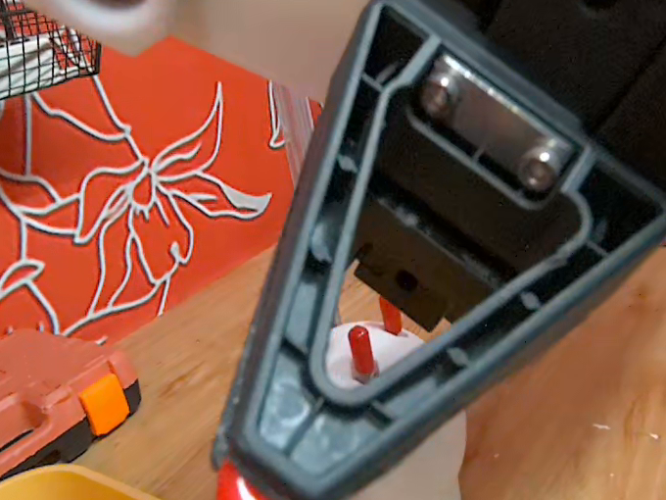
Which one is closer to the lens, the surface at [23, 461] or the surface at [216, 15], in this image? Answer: Pretty sure it's the surface at [216, 15].
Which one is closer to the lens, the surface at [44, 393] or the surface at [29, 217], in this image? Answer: Pretty sure it's the surface at [44, 393].
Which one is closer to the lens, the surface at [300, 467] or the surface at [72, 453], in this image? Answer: Pretty sure it's the surface at [300, 467].
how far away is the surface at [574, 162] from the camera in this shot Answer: It's roughly 11 cm from the lens.
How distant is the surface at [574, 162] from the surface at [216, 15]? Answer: Estimated: 8 cm.
